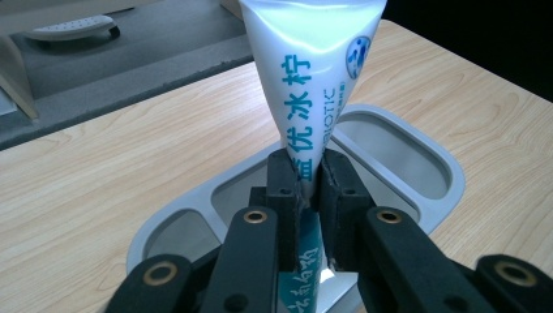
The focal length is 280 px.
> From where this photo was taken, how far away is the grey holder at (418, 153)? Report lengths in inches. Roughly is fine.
6
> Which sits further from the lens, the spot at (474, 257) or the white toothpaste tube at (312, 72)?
spot at (474, 257)
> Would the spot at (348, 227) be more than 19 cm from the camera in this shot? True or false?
False.
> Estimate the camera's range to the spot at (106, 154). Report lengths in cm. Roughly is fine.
28
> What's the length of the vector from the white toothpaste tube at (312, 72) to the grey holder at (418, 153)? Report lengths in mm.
104
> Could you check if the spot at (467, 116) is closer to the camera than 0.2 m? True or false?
False.
